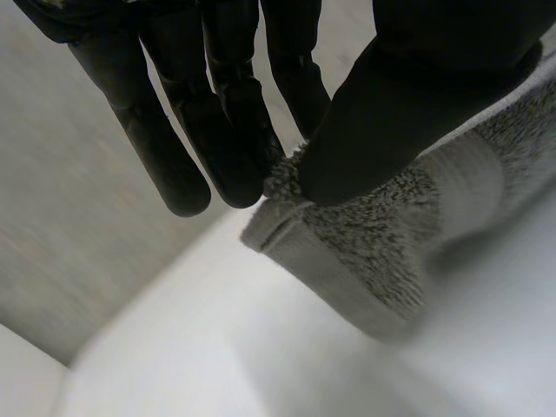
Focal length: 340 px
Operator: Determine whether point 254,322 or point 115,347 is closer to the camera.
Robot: Point 254,322.
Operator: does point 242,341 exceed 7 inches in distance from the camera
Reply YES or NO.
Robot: YES.
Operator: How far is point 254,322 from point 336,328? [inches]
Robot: ~4.1 inches.
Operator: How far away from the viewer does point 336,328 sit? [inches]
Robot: ~10.3 inches.
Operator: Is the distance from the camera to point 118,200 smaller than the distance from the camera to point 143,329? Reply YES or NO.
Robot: NO.
